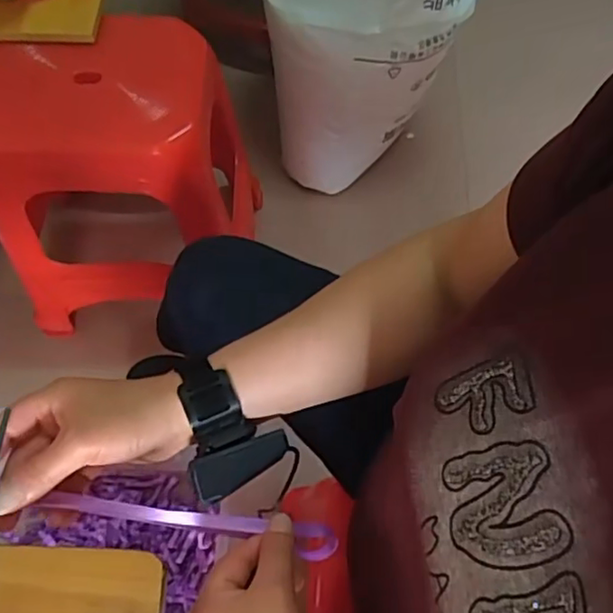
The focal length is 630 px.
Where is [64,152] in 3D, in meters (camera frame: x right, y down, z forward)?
(-0.316, -0.204, 0.828)

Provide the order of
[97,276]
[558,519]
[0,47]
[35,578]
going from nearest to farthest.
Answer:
[558,519] < [35,578] < [0,47] < [97,276]

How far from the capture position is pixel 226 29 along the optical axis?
144.8cm

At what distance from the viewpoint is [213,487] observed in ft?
1.414

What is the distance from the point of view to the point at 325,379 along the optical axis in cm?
44.3

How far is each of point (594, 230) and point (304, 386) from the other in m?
0.249

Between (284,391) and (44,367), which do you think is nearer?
(284,391)

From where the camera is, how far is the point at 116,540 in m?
1.033

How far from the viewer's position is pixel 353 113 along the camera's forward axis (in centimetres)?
121.0

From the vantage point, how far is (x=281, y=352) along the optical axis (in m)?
0.431

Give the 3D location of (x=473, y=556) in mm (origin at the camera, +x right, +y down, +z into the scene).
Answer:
(66, 97, 247)

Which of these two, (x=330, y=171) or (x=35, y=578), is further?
(x=330, y=171)

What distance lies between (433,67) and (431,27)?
0.367 ft

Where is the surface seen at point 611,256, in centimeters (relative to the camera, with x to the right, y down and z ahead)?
(11.3, -1.9, 22.6)

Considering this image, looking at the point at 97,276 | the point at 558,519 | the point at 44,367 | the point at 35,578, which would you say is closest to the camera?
the point at 558,519

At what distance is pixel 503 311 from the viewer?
268 mm

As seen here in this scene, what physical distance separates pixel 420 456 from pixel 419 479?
0.40 inches

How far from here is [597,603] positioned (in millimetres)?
206

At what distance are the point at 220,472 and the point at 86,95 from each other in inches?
25.26

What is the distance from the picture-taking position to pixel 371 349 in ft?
1.433

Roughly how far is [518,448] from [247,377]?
22.8 cm

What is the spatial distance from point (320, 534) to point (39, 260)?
73.6 cm

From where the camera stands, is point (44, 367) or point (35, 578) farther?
point (44, 367)
